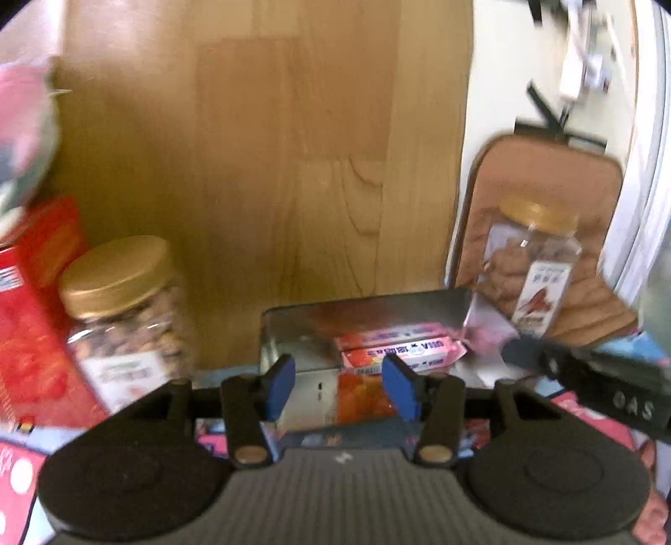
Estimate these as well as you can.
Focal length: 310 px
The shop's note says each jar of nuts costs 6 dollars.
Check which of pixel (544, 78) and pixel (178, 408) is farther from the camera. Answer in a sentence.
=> Between pixel (544, 78) and pixel (178, 408), the greater distance from the camera belongs to pixel (544, 78).
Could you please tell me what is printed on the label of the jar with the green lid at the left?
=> The jar at the left has a gold lid, not a green one.
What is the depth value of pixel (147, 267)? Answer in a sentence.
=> The depth at pixel (147, 267) is 173 millimeters.
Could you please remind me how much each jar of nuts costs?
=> 6 dollars
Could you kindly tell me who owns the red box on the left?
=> I can't tell from the photo.
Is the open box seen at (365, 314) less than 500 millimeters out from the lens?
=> yes
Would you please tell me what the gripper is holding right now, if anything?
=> The gripper does not appear to be holding anything, as its blue-tipped fingers are apart with nothing gripped between them.
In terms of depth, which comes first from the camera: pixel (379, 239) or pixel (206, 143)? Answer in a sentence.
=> Checking pixel (379, 239) against pixel (206, 143), the one with less depth is pixel (206, 143).
